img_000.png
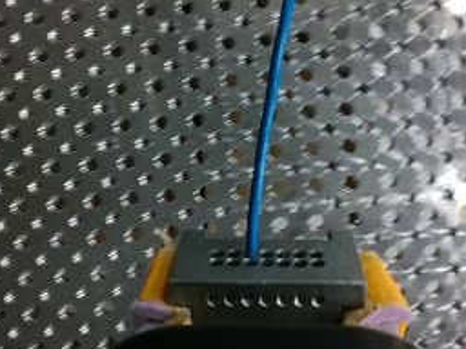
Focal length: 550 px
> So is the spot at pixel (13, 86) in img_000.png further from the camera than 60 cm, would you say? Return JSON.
{"answer": false}
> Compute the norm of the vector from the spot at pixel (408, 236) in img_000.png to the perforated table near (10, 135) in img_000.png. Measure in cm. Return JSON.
{"answer_cm": 22.2}
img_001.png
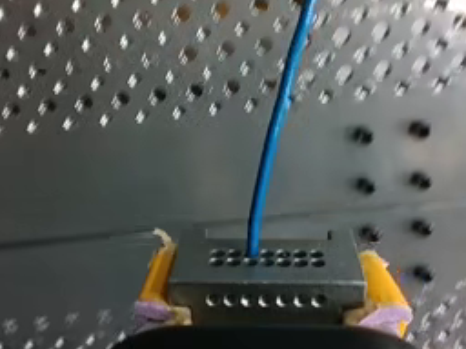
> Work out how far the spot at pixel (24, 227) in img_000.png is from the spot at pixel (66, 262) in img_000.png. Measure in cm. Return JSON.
{"answer_cm": 2.9}
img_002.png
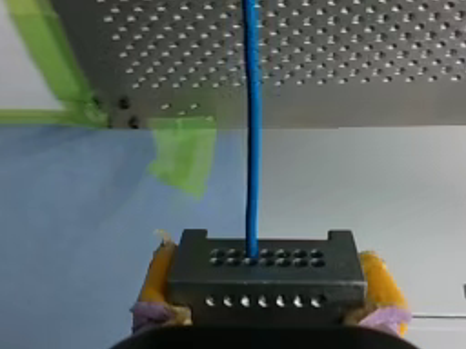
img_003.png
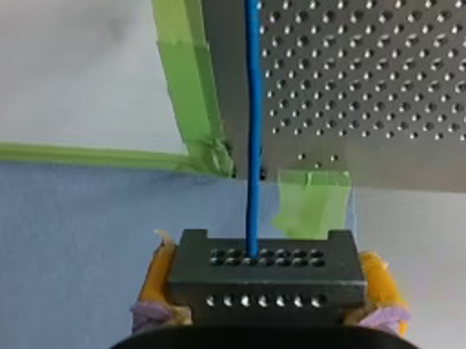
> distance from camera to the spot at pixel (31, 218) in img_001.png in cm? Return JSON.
{"answer_cm": 32.4}
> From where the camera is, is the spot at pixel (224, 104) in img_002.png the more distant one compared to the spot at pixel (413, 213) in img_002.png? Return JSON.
{"answer": false}
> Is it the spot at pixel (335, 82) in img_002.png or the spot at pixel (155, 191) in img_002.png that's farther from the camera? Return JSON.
{"answer": "spot at pixel (155, 191) in img_002.png"}
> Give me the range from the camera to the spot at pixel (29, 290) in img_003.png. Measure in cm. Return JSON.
{"answer_cm": 73.5}
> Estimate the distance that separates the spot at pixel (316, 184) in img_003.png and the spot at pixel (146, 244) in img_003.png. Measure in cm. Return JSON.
{"answer_cm": 25.5}
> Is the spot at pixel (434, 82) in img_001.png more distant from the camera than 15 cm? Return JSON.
{"answer": true}
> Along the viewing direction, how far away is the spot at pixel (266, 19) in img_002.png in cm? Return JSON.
{"answer_cm": 46.3}
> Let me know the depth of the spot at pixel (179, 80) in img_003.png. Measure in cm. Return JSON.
{"answer_cm": 47.8}
